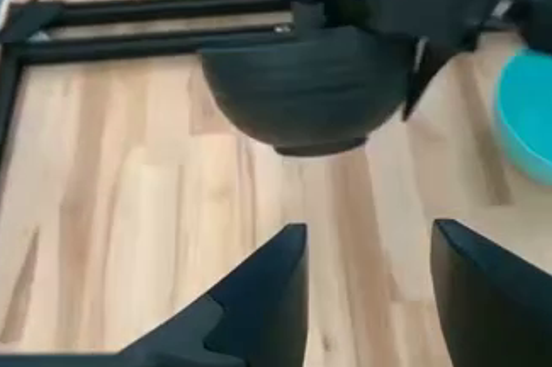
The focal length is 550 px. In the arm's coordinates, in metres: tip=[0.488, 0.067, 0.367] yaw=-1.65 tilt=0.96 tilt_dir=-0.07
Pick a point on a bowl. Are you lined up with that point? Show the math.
Bowl: pixel (303, 94)
Going straight down, the gripper lands: below the image
Offset right in the image ≈ -0.019 m
Offset up in the image ≈ 0.143 m
Image right, in the arm's axes = (cos(yaw), sin(yaw)) = (cos(-1.65), sin(-1.65)) = (-0.079, -0.997)
Image up, in the arm's axes = (-sin(yaw), cos(yaw)) = (0.997, -0.079)
Move = offset right * image right + offset up * image up = -0.019 * (-0.079, -0.997) + 0.143 * (0.997, -0.079) = (0.144, 0.008) m
Goal = tip + move = (0.488, 0.067) + (0.144, 0.008) = (0.632, 0.075) m
Distance to move = sqrt(0.144^2 + 0.008^2) = 0.144 m
Lined up (within 0.02 m)? 0.144 >= 0.02, so no
